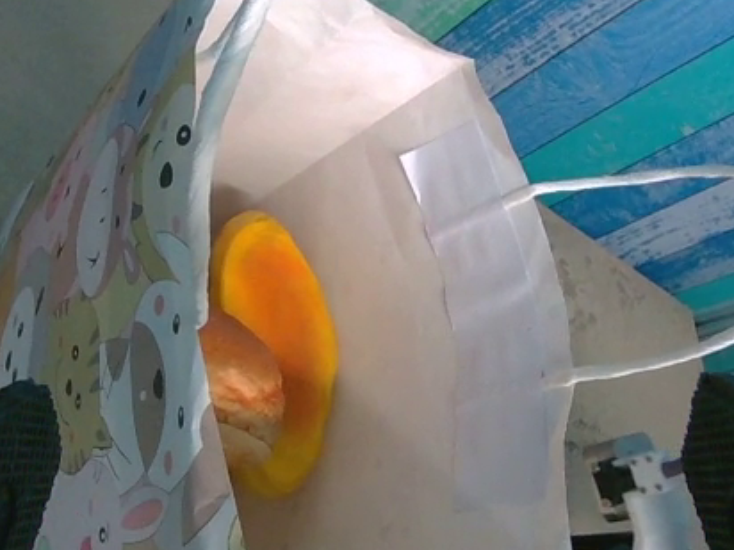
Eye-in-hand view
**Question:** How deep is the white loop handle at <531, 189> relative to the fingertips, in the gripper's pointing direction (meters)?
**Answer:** Around 0.170 m to go.

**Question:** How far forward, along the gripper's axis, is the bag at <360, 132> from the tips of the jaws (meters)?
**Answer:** 0.232 m along the approach axis.

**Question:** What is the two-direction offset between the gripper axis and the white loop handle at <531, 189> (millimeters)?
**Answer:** Go 63 mm right and 57 mm down.

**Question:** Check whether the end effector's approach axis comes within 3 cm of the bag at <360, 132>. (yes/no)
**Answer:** no

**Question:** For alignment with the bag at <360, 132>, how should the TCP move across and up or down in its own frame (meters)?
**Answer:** Move 0.005 m left and 0.059 m down.

